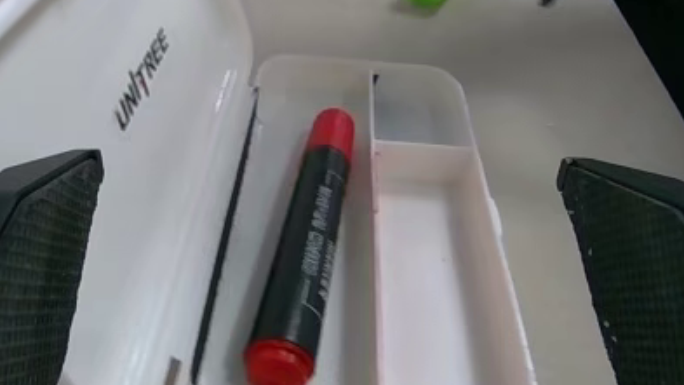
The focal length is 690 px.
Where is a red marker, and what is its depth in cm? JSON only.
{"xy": [282, 344], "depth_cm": 17.5}
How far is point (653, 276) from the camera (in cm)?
7.6
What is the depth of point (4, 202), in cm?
7.4
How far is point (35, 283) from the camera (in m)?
0.076
